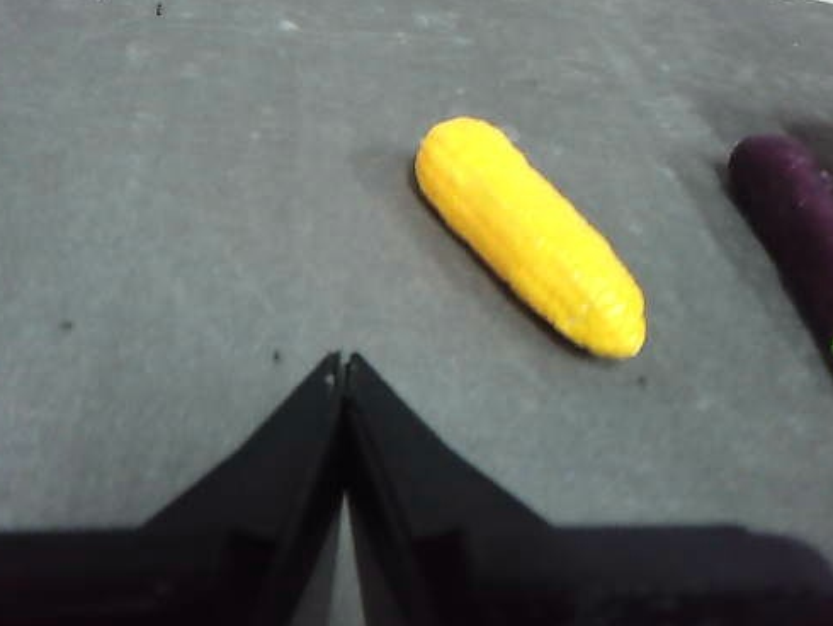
- To slide the eggplant near (815, 245) toward the corn near (529, 235), which way do I push it, left or right, from the camera's view?
= left
- Leave the rightmost of the two items and take the other. Which one gets taken, the corn near (529, 235) or the eggplant near (815, 245)?
= the corn
